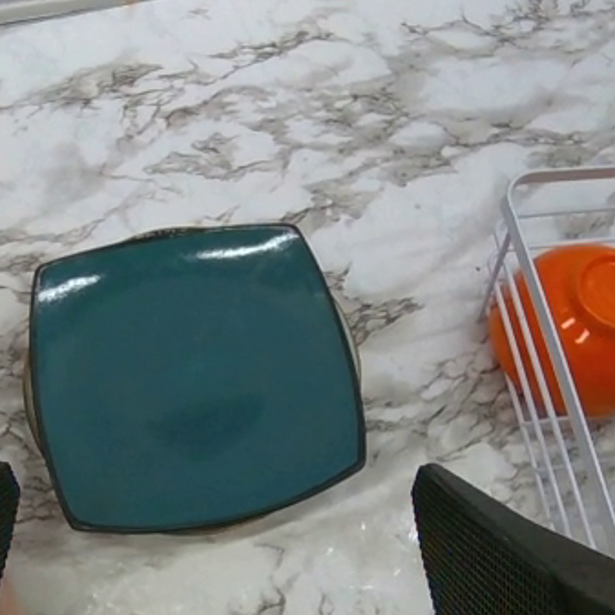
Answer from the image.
[request] Could you check whether the teal plate seen at (192,389) is right or left of the gripper in this image?
[reply] left
[request] The orange bowl seen at (614,316) needs to end up where the teal plate seen at (192,389) is; how far left/right, up/down and forward/back should it go by the camera's axes?
[reply] left by 9.3 inches, then down by 1.6 inches, then forward by 0.9 inches
